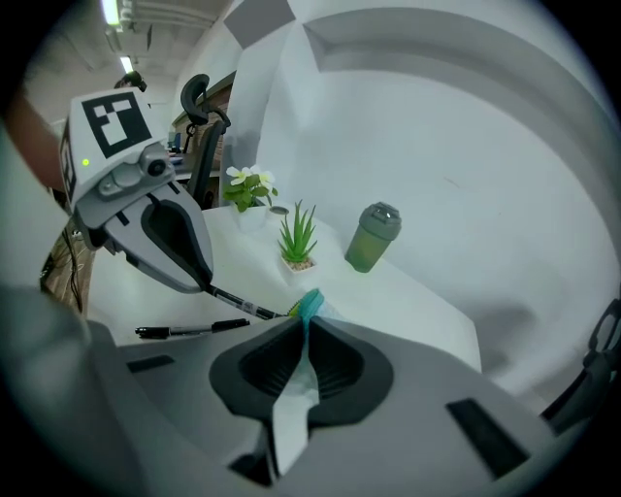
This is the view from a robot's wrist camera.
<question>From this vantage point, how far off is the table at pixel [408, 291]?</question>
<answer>Approx. 31.2 cm</answer>
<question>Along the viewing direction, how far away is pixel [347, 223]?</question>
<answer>Approx. 54.5 cm</answer>
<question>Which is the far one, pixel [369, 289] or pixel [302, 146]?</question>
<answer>Pixel [302, 146]</answer>
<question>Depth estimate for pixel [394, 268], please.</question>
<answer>Approx. 38.6 cm</answer>
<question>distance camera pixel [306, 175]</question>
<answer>Approx. 59.3 cm</answer>
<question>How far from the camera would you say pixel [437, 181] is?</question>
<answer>Approx. 31.9 cm</answer>
